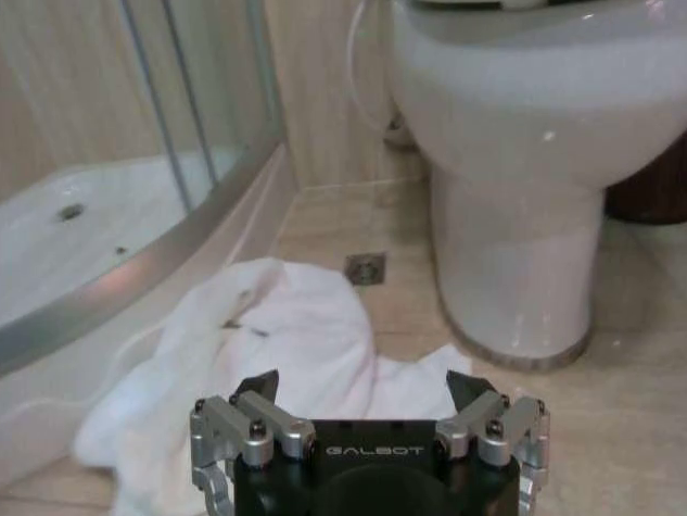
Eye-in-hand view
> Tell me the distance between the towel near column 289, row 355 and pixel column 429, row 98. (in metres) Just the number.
0.371
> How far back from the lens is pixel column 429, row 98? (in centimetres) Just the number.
37.0
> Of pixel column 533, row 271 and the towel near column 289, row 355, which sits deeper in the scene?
towel near column 289, row 355
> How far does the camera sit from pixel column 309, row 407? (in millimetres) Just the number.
525
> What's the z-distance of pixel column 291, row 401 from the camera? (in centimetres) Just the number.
53.4
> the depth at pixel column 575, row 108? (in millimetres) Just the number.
303
